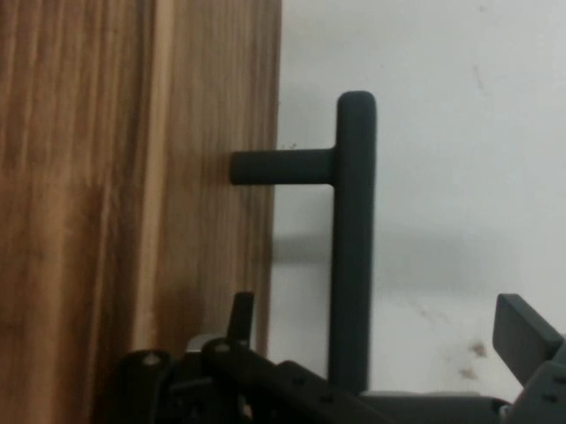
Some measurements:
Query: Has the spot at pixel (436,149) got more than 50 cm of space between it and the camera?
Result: no
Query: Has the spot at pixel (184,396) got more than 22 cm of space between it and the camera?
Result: no
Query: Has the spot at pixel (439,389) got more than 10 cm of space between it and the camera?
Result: yes
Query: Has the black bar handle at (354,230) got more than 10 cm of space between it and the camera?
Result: yes
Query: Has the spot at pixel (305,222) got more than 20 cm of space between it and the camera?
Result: yes
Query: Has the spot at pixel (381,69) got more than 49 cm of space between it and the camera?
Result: no
